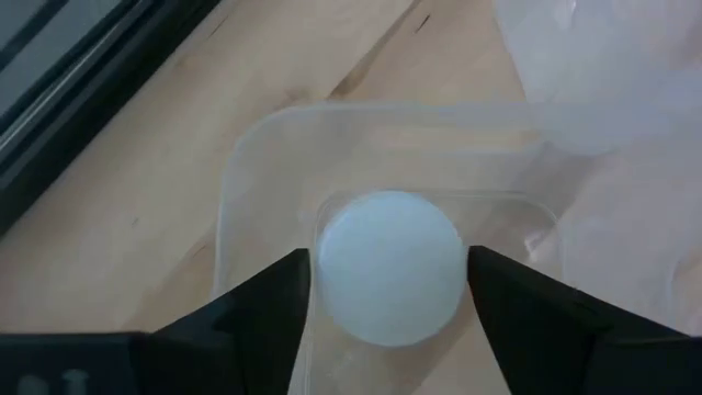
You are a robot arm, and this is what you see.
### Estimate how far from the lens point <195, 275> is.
Approximately 18.5cm.

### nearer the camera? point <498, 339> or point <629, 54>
Point <498, 339> is nearer.

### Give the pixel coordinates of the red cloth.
The camera can't see the red cloth from here.

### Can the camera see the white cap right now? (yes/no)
yes

